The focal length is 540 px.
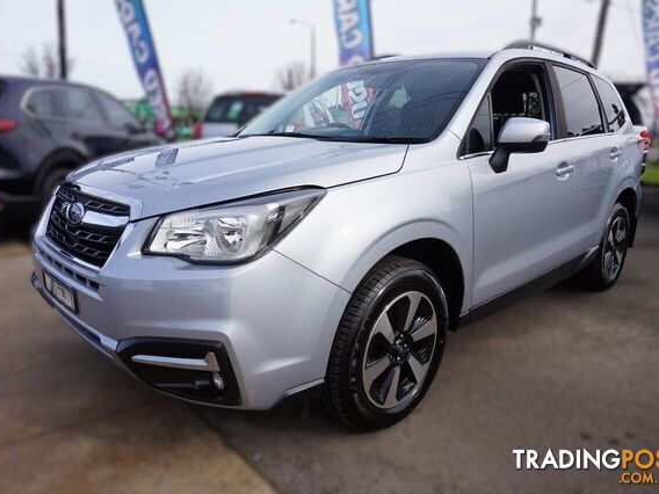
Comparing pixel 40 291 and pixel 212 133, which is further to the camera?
pixel 212 133

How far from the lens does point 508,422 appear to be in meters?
2.32

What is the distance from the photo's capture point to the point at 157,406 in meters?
2.45

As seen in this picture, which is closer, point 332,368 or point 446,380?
point 332,368

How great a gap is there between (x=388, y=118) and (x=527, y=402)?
1481mm

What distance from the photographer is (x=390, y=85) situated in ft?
9.37

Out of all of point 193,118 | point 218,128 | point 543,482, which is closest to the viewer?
point 543,482

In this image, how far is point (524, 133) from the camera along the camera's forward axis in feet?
7.85

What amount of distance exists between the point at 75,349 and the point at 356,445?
5.91 feet

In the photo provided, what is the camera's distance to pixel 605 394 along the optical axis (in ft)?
8.38

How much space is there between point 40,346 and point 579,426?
112 inches

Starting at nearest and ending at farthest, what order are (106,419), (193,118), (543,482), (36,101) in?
(543,482), (106,419), (36,101), (193,118)

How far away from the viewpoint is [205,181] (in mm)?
1934

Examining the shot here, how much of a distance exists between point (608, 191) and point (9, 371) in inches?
147

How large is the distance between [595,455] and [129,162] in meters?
2.29

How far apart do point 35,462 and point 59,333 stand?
1355 mm

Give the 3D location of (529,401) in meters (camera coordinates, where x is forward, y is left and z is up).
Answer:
(2.49, -0.92, -0.71)

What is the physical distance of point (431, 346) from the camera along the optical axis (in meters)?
2.37

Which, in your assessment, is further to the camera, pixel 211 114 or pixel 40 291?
pixel 211 114

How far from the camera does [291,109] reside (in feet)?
10.6

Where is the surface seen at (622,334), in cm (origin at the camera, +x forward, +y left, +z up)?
(328, -176, -53)

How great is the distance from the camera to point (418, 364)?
2321 millimetres

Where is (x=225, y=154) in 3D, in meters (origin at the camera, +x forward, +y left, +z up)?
(2.36, 0.46, 0.41)
